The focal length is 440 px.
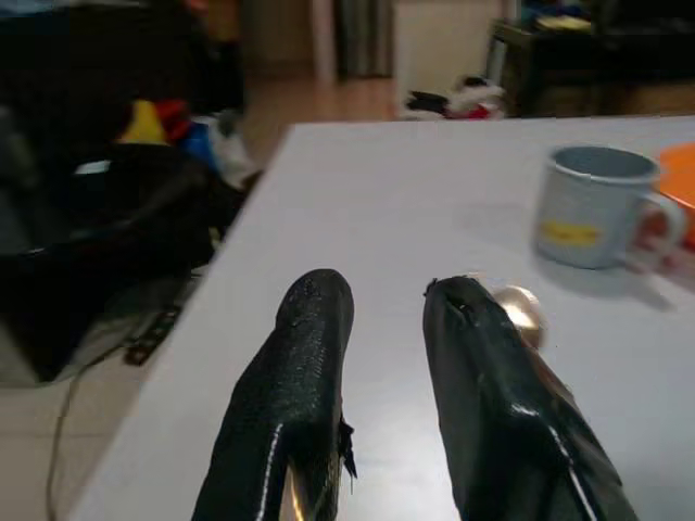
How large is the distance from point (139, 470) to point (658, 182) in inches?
14.93

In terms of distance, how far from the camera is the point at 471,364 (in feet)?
0.22

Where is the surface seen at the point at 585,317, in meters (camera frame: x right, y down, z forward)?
(0.166, 0.042, 0.315)

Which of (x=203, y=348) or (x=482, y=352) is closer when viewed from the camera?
(x=482, y=352)

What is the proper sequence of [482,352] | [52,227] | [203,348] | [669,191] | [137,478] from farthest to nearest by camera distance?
1. [52,227]
2. [669,191]
3. [203,348]
4. [137,478]
5. [482,352]

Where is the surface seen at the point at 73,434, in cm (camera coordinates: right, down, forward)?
(-58.9, 37.1, 93.5)

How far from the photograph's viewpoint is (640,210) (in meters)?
0.33

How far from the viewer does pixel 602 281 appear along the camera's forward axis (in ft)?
1.15

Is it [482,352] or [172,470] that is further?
[172,470]

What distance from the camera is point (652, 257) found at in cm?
37.3

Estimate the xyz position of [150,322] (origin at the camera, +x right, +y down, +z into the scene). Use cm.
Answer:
(-55.8, 17.7, 123.0)

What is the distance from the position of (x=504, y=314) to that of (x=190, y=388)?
0.24 meters

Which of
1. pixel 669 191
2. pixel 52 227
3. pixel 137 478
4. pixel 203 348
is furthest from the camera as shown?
pixel 52 227

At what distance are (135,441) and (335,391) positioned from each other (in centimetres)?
22.4

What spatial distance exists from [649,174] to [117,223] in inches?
37.05

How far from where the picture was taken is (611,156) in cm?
36.7

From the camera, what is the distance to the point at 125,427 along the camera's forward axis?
9.70 inches

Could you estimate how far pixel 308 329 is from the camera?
7.2cm

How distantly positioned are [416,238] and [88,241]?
2.544 feet

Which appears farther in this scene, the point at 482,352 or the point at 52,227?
the point at 52,227

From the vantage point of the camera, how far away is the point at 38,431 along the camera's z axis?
94.4 centimetres

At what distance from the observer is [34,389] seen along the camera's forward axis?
3.429 feet

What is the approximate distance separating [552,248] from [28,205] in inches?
44.57
